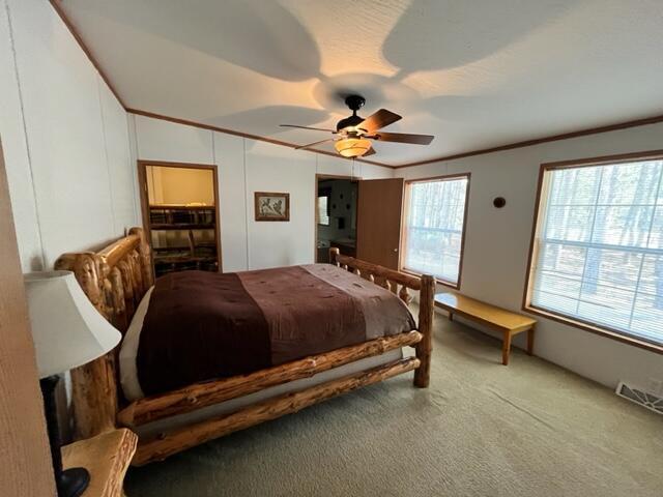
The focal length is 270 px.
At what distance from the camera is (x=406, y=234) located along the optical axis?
15.8ft

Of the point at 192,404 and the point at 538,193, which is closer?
the point at 192,404

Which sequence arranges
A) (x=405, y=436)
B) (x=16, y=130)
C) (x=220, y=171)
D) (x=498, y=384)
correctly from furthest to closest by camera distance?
(x=220, y=171)
(x=498, y=384)
(x=405, y=436)
(x=16, y=130)

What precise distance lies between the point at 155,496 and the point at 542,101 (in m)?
3.65

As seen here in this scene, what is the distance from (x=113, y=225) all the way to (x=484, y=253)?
3978 mm

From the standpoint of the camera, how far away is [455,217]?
12.9ft

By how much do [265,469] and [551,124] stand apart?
360 cm

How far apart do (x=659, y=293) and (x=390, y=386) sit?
234cm

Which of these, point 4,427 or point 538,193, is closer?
point 4,427

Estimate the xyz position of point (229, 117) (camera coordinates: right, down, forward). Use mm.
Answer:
(-1139, -1463, 3035)

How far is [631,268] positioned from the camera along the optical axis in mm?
2371

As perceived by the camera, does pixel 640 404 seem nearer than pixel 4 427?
No

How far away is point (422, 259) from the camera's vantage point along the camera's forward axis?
4.58 m

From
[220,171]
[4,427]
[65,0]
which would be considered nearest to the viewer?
[4,427]

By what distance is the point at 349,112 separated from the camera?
8.86 feet

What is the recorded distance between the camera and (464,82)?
1.93m

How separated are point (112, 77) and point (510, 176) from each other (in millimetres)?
4031

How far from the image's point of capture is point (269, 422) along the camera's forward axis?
204 cm

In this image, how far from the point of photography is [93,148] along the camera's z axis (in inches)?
72.9

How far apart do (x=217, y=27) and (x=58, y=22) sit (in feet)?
2.62

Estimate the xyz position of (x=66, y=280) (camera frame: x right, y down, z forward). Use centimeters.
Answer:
(-78, 9, 80)

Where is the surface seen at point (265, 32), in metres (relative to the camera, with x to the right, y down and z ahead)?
(-0.38, -1.26, 1.58)

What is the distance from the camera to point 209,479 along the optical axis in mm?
1588
